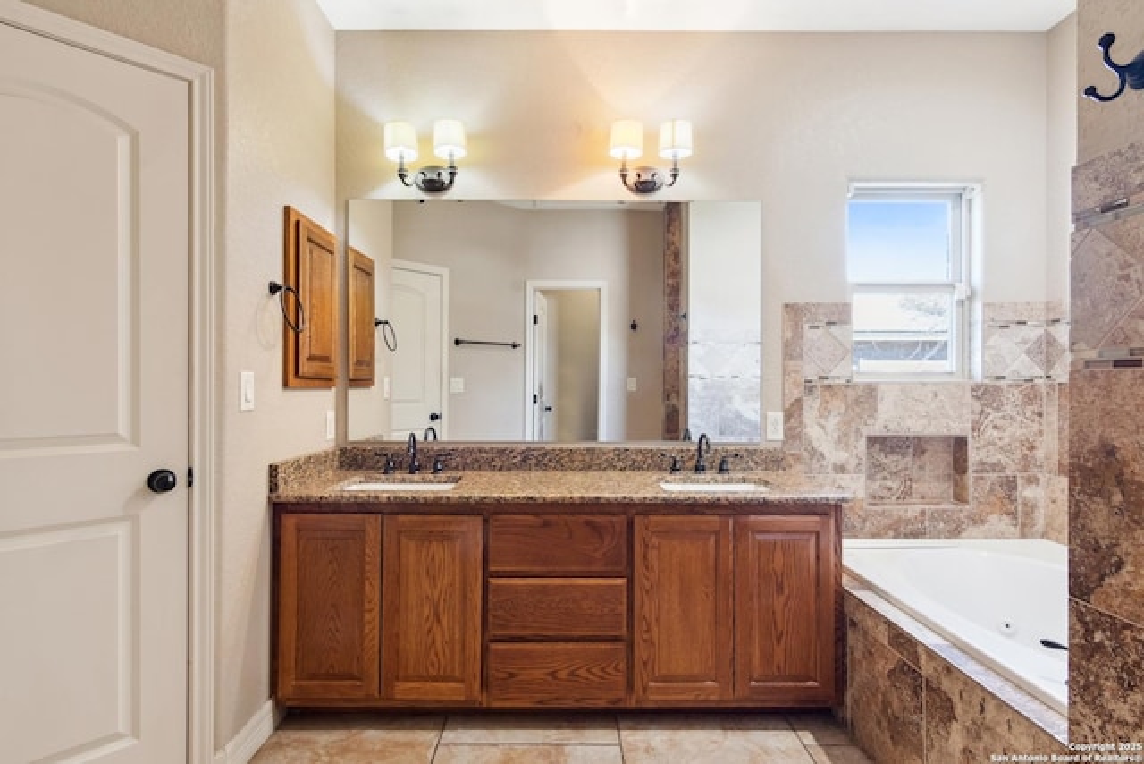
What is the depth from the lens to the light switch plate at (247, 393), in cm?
179.7
